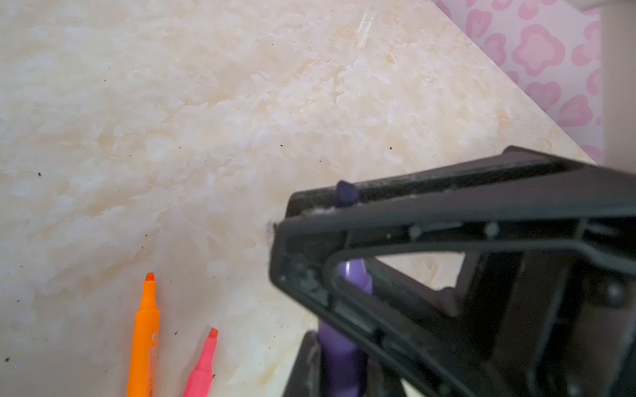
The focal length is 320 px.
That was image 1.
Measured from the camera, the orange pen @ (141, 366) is 0.22m away.
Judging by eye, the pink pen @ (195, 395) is 0.22m from the camera.
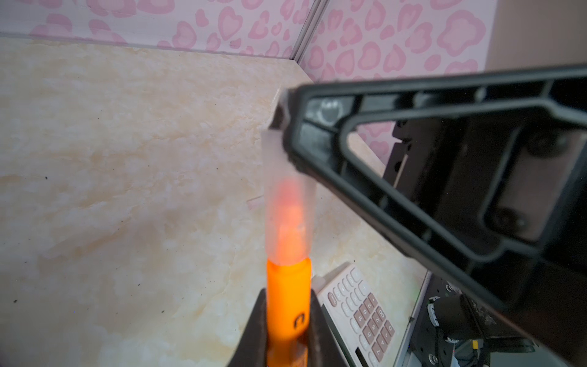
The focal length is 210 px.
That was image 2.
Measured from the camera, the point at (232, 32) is 0.57m away.
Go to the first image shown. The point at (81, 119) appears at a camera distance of 0.30m.
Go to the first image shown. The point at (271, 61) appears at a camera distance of 0.40m.
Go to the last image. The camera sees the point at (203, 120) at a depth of 0.40m.
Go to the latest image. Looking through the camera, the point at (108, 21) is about 0.40m away.
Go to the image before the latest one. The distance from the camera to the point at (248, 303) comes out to 0.27m.
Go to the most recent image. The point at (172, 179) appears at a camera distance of 0.31m.
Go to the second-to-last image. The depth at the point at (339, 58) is 0.44m.
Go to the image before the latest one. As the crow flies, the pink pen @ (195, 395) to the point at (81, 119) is 0.24m.
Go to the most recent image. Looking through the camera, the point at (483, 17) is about 0.46m away.
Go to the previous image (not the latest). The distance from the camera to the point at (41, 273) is 0.24m.
